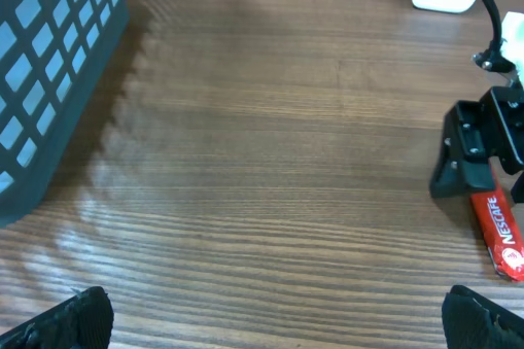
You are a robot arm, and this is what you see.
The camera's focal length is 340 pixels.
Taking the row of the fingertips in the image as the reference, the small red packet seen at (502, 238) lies above it.
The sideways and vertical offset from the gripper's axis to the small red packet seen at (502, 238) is 7.2 inches to the right and 3.4 inches down.
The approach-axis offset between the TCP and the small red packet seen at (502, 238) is 6.1 inches.
